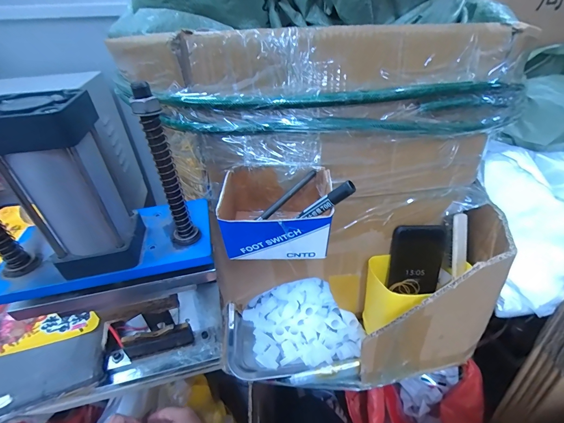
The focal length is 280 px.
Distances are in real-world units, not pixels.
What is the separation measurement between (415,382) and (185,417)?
69.7 cm

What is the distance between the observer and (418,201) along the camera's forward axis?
1.363ft

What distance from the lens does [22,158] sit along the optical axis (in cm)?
22.3

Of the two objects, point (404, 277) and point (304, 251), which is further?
point (404, 277)

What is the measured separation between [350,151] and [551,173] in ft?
2.21

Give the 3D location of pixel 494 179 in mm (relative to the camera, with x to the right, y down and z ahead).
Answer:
(468, -69, 620)

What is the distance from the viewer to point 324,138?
0.34 metres

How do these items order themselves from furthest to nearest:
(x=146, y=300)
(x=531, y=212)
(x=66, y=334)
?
(x=531, y=212) > (x=66, y=334) > (x=146, y=300)

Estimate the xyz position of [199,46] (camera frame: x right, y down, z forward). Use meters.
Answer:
(-0.090, -0.179, 0.307)

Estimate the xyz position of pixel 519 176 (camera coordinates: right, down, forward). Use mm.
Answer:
(520, -76, 616)

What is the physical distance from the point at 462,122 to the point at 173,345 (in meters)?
0.54

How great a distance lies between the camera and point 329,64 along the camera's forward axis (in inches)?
12.17

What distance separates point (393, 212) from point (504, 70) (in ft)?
0.72

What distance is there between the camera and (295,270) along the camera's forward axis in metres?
0.45

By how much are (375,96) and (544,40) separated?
0.71 m

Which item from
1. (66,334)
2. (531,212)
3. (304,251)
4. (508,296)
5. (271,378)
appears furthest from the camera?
(531,212)

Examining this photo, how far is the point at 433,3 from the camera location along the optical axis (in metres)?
0.37

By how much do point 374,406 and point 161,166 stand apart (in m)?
0.81

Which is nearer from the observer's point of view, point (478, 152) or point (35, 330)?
point (478, 152)

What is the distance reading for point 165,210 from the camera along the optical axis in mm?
392

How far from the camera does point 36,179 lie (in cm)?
24.2

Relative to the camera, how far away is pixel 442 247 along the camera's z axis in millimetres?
429

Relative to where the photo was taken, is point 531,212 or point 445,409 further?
point 445,409
